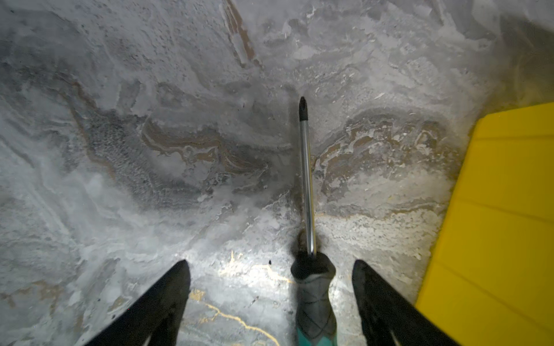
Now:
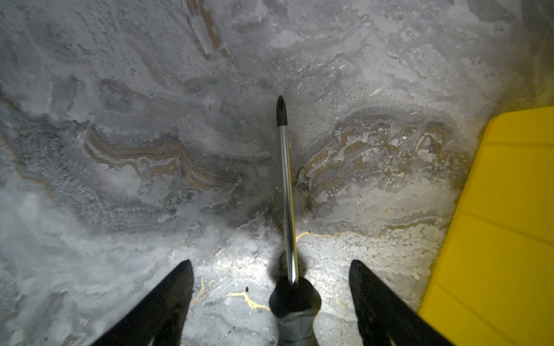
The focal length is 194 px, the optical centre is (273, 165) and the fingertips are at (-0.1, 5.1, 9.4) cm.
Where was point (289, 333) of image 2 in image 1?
[309, 295]
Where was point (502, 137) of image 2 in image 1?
[490, 133]
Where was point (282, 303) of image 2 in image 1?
[302, 267]
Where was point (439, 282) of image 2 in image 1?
[439, 261]
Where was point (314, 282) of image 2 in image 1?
[329, 257]
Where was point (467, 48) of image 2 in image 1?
[456, 60]
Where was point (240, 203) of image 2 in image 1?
[266, 186]
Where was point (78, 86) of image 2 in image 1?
[140, 88]
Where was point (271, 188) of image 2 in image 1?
[292, 174]
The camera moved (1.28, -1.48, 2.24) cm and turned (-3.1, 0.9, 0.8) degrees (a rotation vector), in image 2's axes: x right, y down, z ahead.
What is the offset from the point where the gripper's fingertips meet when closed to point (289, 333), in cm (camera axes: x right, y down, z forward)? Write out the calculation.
Same point in image 1: (309, 295)
Lens distortion: small
Corrected for the turn = (309, 295) rotated by (3.1, -0.9, -0.8) degrees = (306, 280)
Parallax in y = 280 − 333 = -53 px
Pixels from centre = 280 − 165 = 115 px
Depth = (focal length × move down − pixels from centre × move ahead) / parallax = (194 × (-1.48) − 115 × 2.24) / (-53) = (-287.12 − 257.6) / (-53) = -544.72 / (-53) = 10.3 cm
Right of the camera ≈ 0.8 cm
Down from the camera ≈ 8.4 cm
Offset = (right, down, depth) − fingertips = (0.8, 8.4, 10.3) − (-0.1, 5.1, 9.4) = (0.9, 3.3, 0.9) cm
If I closed now, would that point be between the fingertips? no
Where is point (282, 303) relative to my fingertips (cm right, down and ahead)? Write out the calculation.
Same point in image 1: (302, 267)
Lens distortion: small
Corrected for the turn = (302, 267) rotated by (3.1, -0.9, -0.8) degrees = (299, 253)
Parallax in y = 253 − 303 = -50 px
Pixels from centre = 253 − 165 = 88 px
Depth = (focal length × move down − pixels from centre × move ahead) / parallax = (194 × (-1.48) − 88 × 2.24) / (-50) = (-287.12 − 197.12) / (-50) = -484.24 / (-50) = 9.7 cm
Right of the camera ≈ 0.4 cm
Down from the camera ≈ 6.5 cm
Offset = (right, down, depth) − fingertips = (0.4, 6.5, 9.7) − (-0.1, 5.1, 9.4) = (0.5, 1.4, 0.3) cm
If I closed now, would that point be between the fingertips? maybe
